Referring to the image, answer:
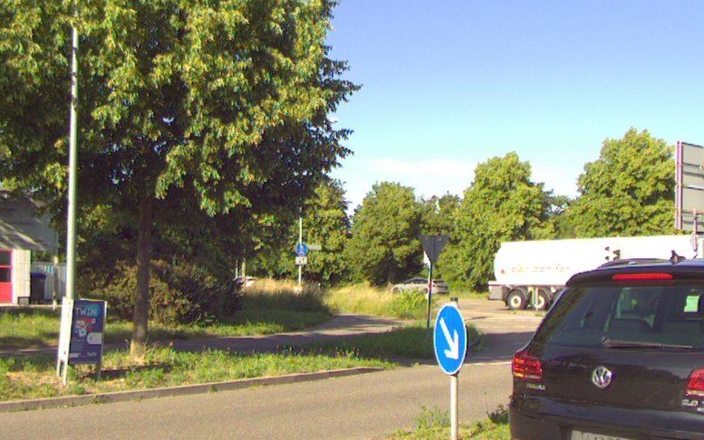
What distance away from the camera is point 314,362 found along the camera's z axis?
47.9 feet

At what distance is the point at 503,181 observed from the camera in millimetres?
73231

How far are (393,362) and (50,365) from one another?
23.3 ft

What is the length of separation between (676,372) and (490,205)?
67461mm

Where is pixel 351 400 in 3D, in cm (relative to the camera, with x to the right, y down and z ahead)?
(-2, 226, 1067)

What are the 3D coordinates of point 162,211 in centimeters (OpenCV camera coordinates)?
(-356, -15, 1500)

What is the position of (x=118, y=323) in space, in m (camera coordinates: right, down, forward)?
(-5.83, 2.47, 19.63)

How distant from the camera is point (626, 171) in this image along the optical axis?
64622 millimetres

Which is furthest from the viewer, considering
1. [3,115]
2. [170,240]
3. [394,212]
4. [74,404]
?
[394,212]

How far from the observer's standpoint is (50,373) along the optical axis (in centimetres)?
1117

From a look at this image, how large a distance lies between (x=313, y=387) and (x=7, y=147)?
5.69m

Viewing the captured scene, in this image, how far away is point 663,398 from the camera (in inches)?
173

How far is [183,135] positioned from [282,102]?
1788 mm

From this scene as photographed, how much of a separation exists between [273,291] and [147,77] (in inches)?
930

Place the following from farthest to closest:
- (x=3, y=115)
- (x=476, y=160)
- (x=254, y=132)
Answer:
1. (x=476, y=160)
2. (x=254, y=132)
3. (x=3, y=115)

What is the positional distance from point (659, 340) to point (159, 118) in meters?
9.79

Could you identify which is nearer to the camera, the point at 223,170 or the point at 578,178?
the point at 223,170

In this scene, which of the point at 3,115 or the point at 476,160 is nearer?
the point at 3,115

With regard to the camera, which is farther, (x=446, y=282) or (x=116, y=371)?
(x=446, y=282)

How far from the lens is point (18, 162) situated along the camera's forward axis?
1207cm

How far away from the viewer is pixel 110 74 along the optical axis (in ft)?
38.0

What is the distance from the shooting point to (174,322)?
21.1 metres

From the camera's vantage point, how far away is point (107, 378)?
11.3 metres
